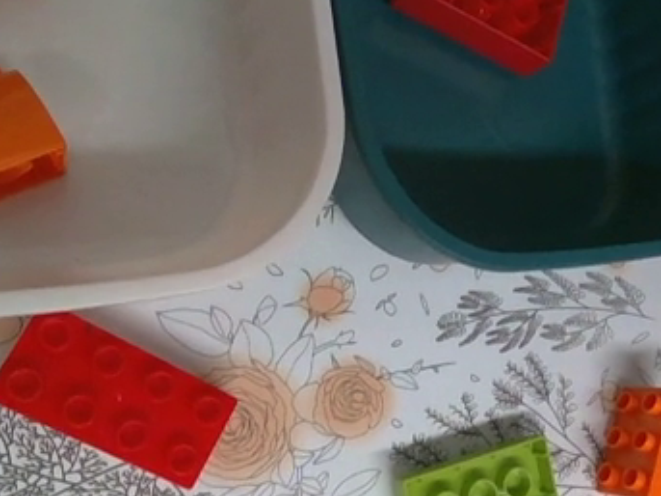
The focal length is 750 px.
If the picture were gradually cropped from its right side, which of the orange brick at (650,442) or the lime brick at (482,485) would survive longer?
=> The lime brick
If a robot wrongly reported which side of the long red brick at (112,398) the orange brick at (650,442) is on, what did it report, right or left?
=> Left
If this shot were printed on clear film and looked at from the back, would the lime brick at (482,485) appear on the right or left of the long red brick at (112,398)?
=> Left
